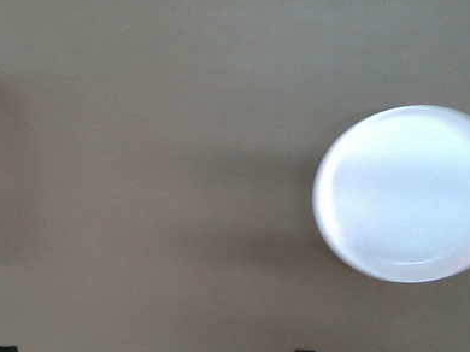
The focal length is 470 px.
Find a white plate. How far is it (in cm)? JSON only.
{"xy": [417, 183], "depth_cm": 48.2}
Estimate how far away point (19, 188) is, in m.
0.614
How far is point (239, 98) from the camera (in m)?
0.516
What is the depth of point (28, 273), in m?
0.639
